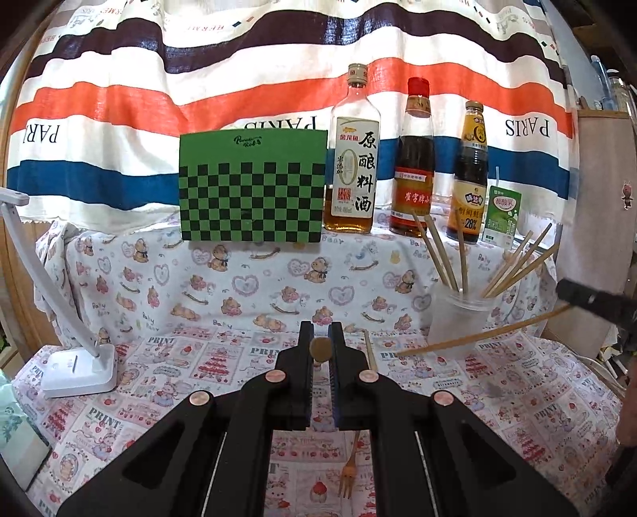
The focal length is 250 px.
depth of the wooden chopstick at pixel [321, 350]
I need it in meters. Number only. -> 0.095
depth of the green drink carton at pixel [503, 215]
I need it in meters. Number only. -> 0.342
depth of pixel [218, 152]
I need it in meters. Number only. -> 0.235
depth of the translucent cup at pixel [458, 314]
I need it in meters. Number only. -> 0.271
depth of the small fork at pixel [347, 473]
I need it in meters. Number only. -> 0.147
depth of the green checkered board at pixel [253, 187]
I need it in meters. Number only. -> 0.256
